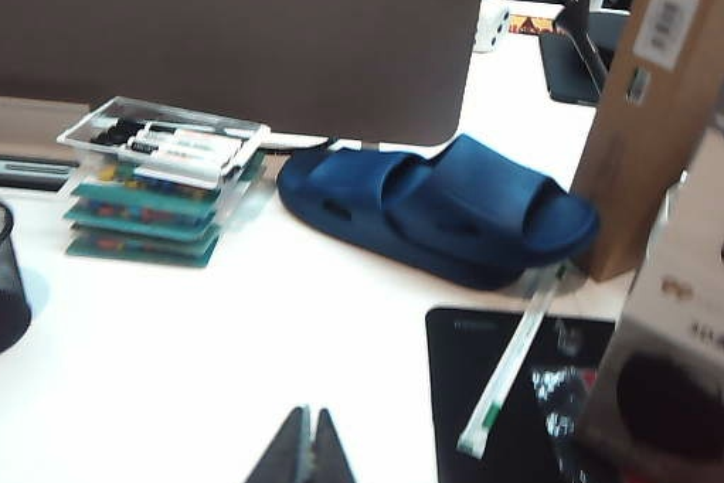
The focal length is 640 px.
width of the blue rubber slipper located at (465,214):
130 millimeters
